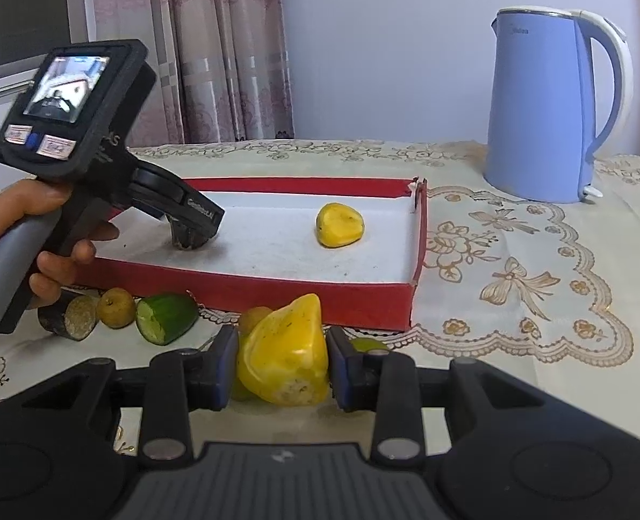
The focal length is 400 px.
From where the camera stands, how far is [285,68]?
4.383 feet

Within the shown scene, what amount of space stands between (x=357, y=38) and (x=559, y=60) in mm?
981

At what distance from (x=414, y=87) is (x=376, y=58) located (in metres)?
0.159

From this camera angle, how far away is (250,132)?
125.7cm

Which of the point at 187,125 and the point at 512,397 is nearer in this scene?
the point at 512,397

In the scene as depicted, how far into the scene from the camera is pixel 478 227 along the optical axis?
0.369 metres

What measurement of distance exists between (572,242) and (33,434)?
411 mm

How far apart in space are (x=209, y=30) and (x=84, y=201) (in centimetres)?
97.3

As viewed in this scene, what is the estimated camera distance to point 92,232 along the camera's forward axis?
0.792ft

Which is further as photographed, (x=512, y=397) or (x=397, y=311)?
(x=397, y=311)

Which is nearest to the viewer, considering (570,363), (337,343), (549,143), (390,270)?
(337,343)

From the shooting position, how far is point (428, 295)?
11.10 inches

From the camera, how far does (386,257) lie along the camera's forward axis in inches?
12.84

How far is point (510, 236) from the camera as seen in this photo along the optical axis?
1.150 feet

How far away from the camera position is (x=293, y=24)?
1.264 m

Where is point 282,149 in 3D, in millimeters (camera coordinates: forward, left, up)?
(655, 62, 186)

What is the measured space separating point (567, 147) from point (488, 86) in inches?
30.81

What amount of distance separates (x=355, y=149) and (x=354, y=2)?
81.3 centimetres

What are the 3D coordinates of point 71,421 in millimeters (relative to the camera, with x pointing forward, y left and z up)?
(56, 43, -29)

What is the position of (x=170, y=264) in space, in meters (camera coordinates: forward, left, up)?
(0.334, 0.130, -0.005)

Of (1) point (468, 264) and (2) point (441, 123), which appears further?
(2) point (441, 123)

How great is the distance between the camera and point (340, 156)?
23.73 inches

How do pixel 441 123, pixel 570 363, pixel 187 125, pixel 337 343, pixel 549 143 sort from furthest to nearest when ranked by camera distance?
pixel 441 123 → pixel 187 125 → pixel 549 143 → pixel 570 363 → pixel 337 343
